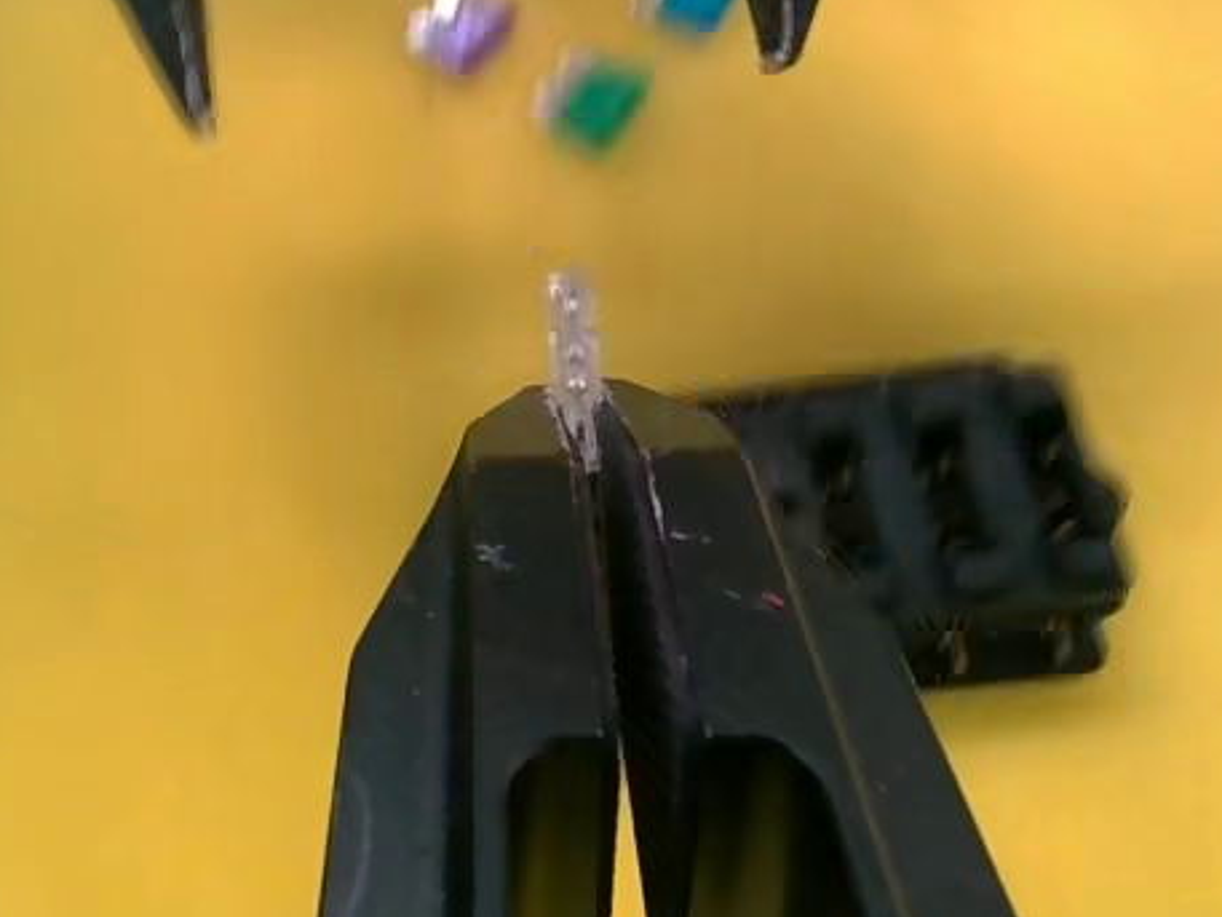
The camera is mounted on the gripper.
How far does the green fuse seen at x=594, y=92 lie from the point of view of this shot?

The green fuse seen at x=594, y=92 sits about 21 centimeters away.

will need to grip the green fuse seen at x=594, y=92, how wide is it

2 centimeters

